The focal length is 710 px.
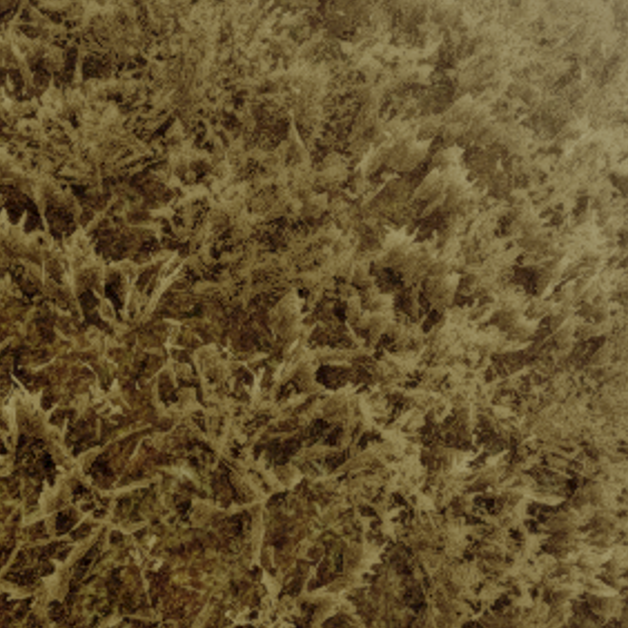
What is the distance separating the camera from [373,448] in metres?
3.02

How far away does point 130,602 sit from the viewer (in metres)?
2.92

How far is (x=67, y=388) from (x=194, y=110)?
1352mm

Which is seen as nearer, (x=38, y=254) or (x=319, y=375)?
(x=38, y=254)

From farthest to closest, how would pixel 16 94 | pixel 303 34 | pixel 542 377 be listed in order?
pixel 303 34
pixel 542 377
pixel 16 94

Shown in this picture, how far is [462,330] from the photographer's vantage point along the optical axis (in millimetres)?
3236

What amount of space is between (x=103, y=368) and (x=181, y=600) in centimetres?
96

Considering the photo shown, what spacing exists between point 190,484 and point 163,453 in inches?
6.6

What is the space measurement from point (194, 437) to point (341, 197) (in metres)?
1.36

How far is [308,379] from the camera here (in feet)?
10.6

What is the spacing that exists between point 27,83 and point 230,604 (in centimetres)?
243

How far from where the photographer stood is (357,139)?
12.7ft

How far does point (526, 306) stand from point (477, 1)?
1.86m

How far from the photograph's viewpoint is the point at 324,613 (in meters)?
2.93

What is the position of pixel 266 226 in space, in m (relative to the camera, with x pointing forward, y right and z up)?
(3.52, -0.21, 0.44)

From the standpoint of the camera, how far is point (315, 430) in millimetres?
3321

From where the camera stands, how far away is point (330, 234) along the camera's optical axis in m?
3.49

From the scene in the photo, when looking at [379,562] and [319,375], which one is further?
[319,375]

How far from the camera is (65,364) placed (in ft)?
10.3

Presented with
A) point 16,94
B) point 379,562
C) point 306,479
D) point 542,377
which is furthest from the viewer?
point 542,377

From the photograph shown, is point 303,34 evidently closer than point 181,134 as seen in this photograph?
No

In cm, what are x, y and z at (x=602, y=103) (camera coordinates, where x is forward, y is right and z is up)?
(424, 186, 136)

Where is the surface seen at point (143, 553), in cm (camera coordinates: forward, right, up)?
(280, -57, -84)
